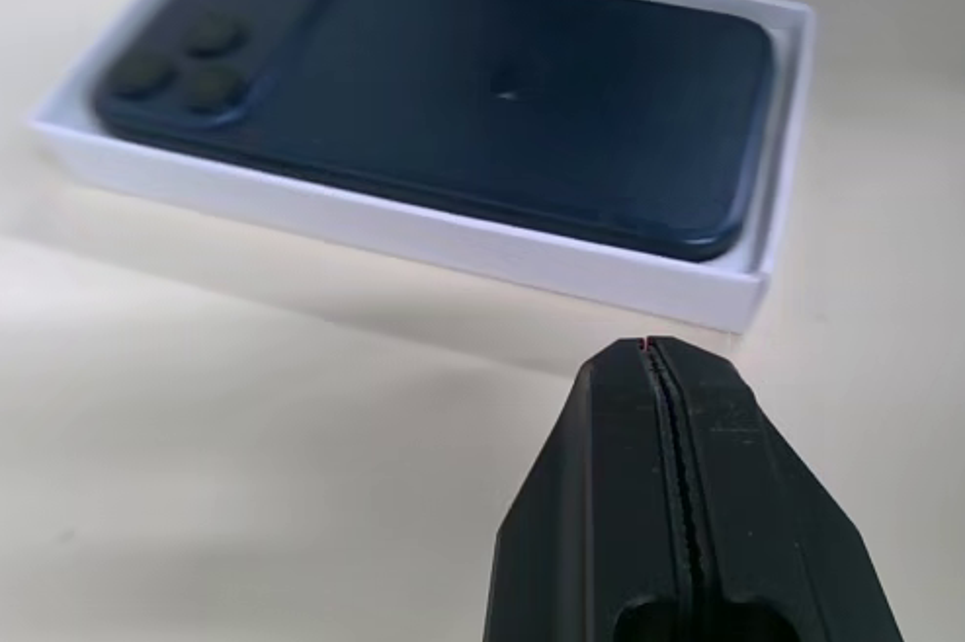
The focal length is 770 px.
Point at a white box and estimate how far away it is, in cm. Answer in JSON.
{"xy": [719, 291], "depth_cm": 15.4}
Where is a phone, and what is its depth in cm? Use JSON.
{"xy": [538, 61], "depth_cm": 17.9}
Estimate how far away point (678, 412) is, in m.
0.074
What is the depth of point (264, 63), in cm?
17.6
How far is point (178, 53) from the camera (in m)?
0.178
